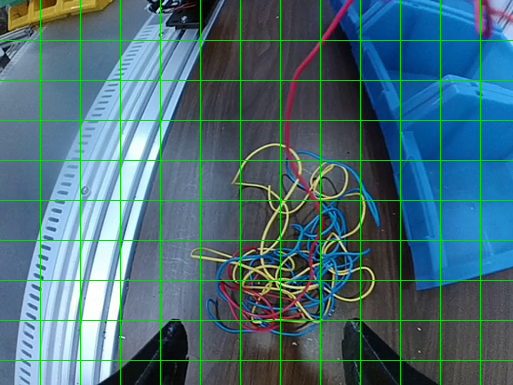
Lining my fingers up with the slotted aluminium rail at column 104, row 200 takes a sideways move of 16.5cm left.
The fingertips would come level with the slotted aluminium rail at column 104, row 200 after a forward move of 16.4cm.
